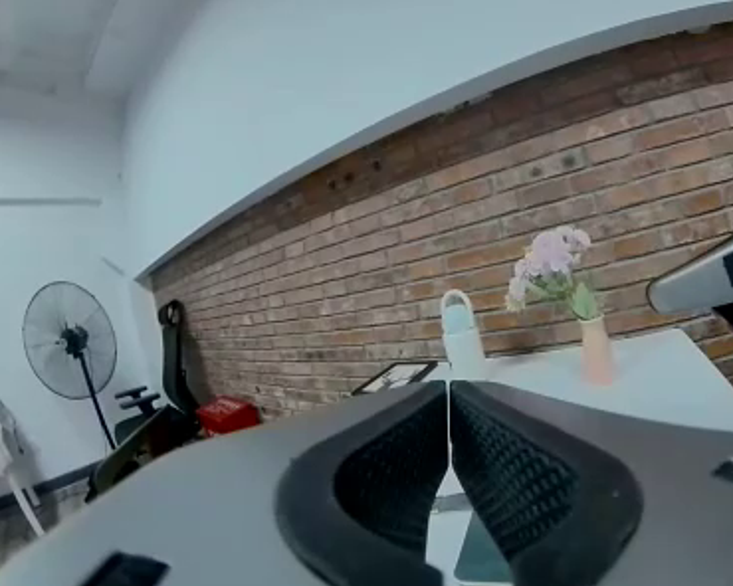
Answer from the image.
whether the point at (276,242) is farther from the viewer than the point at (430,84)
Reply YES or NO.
YES
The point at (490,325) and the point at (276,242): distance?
90 cm
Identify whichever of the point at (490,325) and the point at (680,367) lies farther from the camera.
the point at (490,325)
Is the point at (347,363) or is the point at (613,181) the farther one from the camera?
the point at (347,363)
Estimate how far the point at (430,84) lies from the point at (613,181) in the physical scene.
50 cm
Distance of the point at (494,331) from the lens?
76 cm
